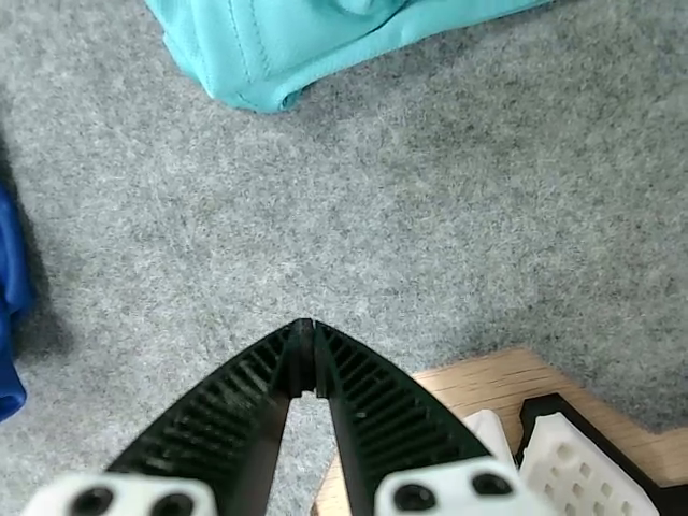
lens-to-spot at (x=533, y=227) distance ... 17.7 cm
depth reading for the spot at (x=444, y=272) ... 18.5 cm
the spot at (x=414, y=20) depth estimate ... 15.4 cm
